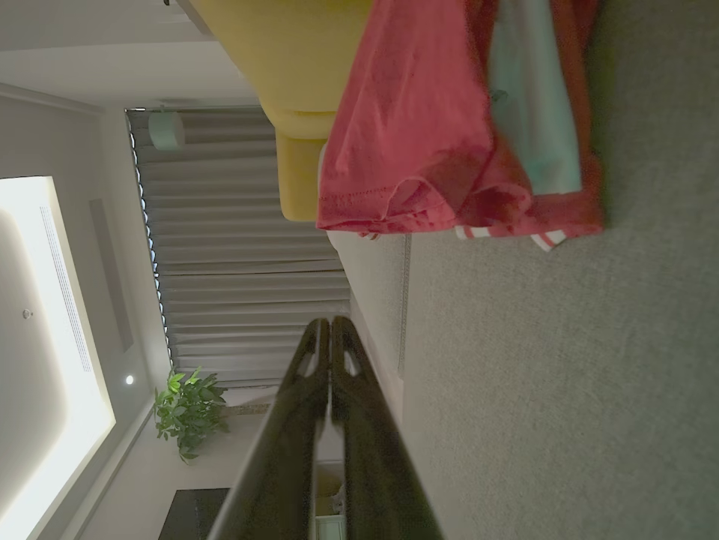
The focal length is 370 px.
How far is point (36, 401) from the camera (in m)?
2.472
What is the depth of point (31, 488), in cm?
235.6
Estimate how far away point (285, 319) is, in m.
4.025
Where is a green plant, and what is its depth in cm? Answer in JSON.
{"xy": [189, 412], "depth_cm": 332.4}
